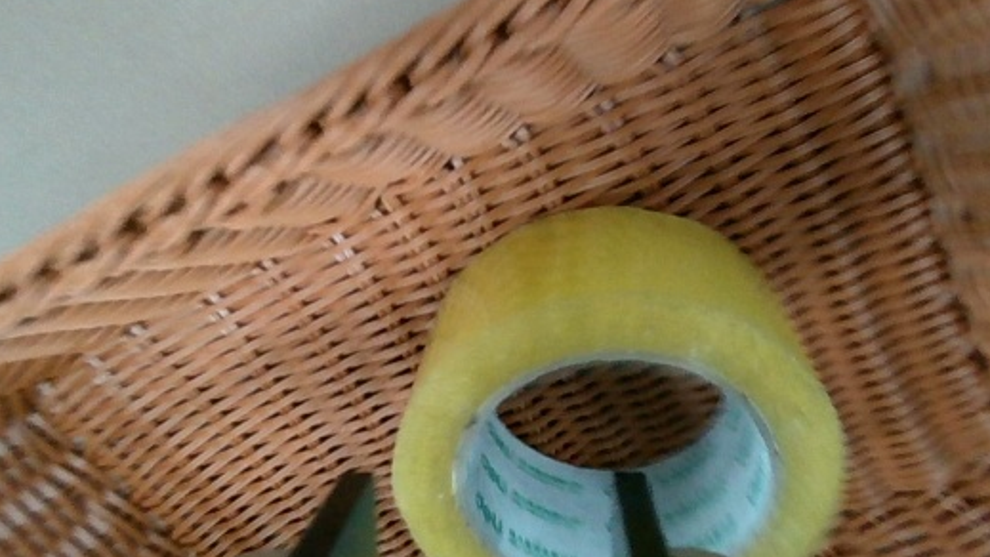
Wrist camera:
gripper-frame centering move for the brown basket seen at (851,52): right 9 cm, up 11 cm
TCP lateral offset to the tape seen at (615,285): right 3 cm
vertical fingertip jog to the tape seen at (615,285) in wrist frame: up 5 cm
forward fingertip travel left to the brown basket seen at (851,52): 3 cm
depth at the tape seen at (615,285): 16 cm
